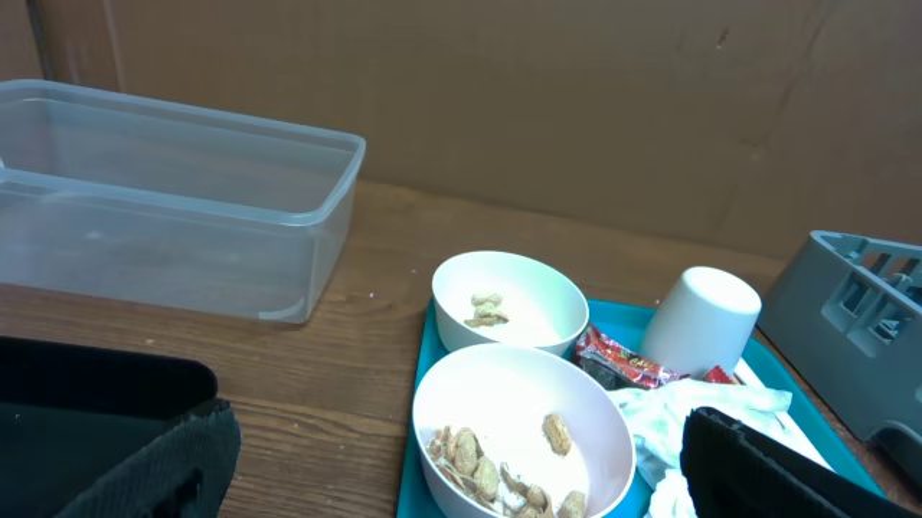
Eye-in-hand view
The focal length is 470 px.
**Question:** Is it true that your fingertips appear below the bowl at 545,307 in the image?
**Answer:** Yes.

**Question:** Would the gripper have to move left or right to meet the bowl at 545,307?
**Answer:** I'm going with right.

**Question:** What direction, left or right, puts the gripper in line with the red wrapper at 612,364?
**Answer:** Right, no doubt.

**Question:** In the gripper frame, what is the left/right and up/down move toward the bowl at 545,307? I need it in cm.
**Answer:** The in-plane displacement from the gripper axis to the bowl at 545,307 amounts to 7.0 centimeters to the right and 13.6 centimeters down.

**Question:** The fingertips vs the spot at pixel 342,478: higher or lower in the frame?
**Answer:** In the frame, the fingertips appear higher than the spot at pixel 342,478.

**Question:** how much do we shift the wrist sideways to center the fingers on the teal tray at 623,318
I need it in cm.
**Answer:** I'd say 14.7 centimeters to the right.

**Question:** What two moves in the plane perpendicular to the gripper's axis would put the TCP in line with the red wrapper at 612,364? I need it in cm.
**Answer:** You'd move 10.9 centimeters to the right and 14.4 centimeters down.

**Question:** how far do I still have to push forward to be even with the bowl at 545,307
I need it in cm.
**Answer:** 26.6 centimeters.

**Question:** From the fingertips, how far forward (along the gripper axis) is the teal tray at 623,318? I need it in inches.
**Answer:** About 11.4 inches, forward only.

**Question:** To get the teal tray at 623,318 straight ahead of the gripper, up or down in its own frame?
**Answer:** To aim directly at the teal tray at 623,318, the end effector must shift, in its own frame, down.

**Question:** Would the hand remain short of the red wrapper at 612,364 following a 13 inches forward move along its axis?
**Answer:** no

